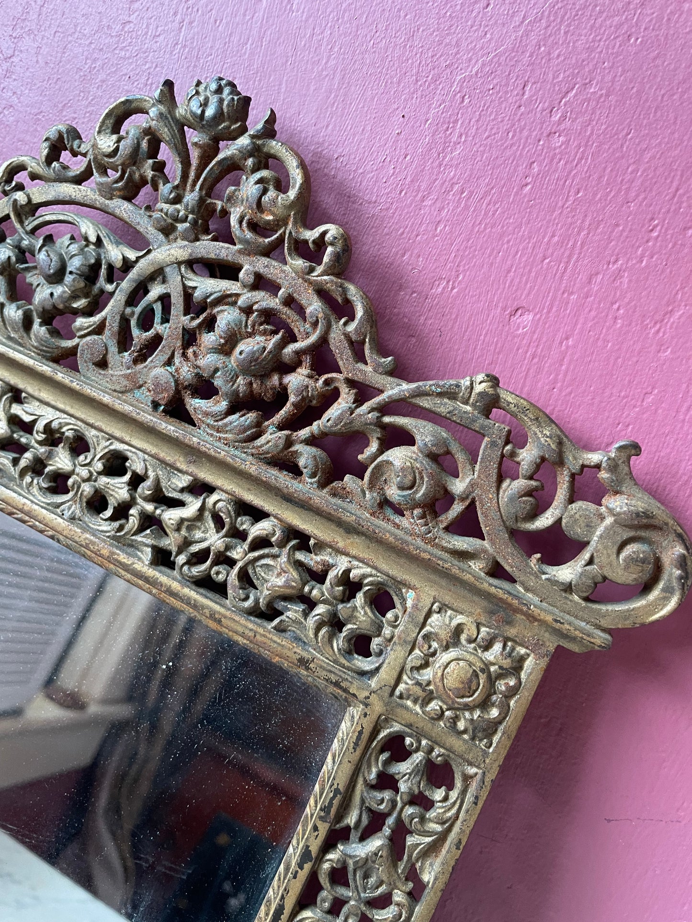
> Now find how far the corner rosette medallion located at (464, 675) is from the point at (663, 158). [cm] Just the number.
18
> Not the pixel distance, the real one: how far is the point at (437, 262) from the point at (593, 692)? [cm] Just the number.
16
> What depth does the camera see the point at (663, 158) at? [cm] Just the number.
33
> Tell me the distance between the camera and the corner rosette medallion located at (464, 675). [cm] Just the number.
32
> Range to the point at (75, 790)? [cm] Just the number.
35
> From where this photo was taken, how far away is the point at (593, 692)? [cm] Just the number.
33
